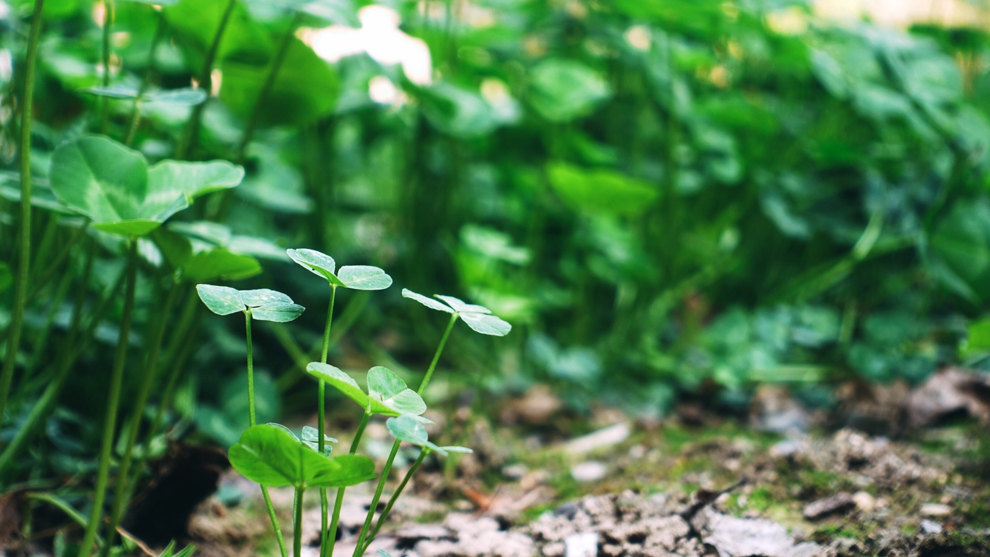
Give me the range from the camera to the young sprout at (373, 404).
I'd estimate 4.9 inches.

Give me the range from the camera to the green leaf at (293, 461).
I'd estimate 5.0 inches.

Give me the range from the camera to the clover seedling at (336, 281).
I'd estimate 5.3 inches.

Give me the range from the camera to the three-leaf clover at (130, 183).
I'd estimate 6.4 inches.

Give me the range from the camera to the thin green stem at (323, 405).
I'd estimate 5.0 inches.

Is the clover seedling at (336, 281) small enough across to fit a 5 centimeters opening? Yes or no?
Yes.

